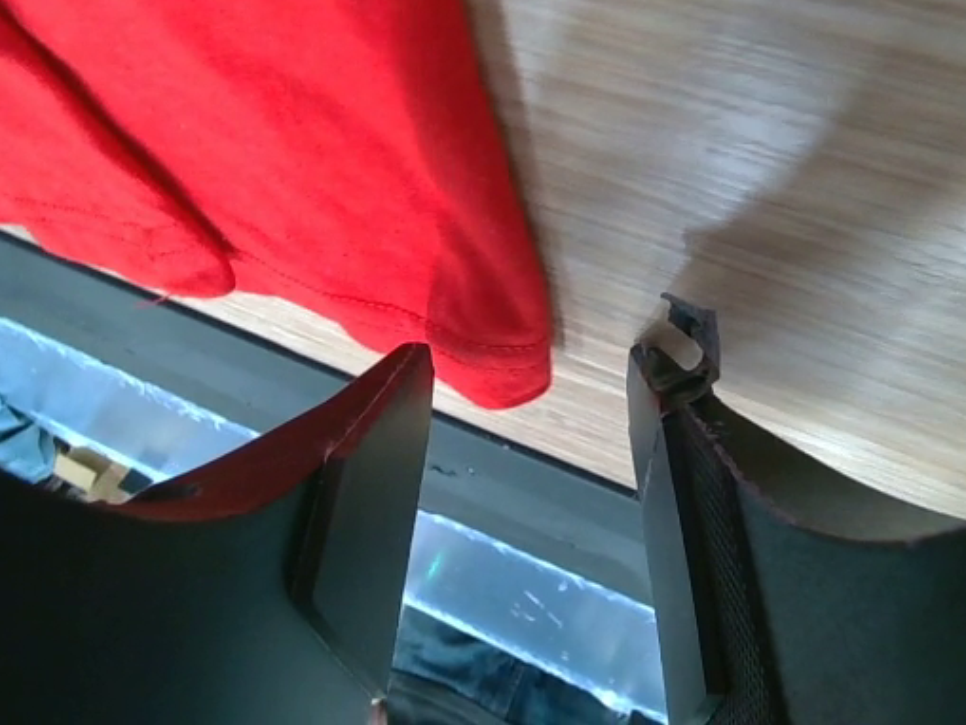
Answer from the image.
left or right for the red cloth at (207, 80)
left

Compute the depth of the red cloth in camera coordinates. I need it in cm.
roughly 12.3 centimeters

